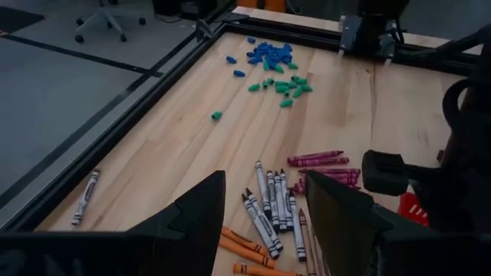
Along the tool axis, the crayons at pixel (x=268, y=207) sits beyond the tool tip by 17.7 cm.
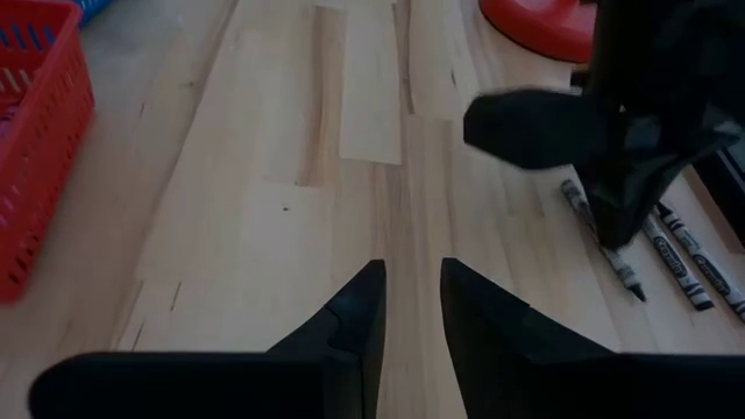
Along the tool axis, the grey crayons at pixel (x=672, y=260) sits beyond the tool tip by 12.1 cm.
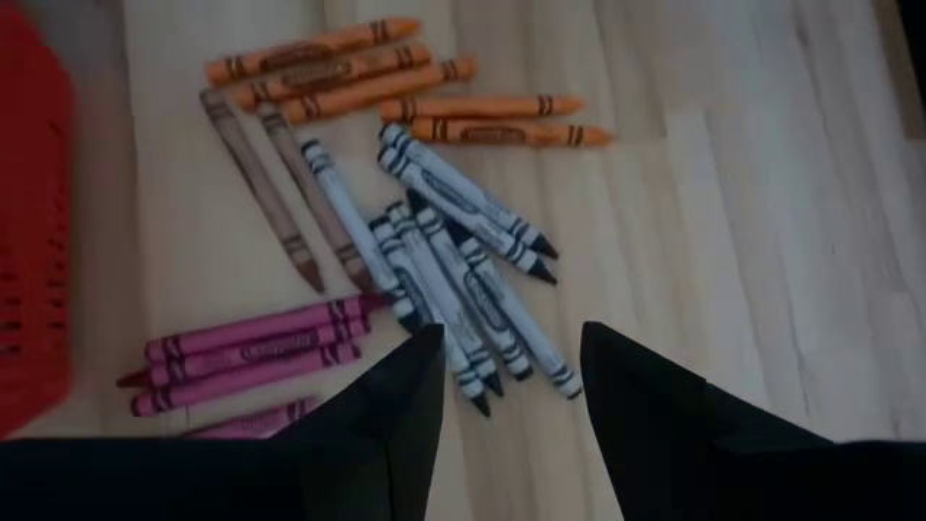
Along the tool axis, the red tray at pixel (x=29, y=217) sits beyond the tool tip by 4.4 cm.
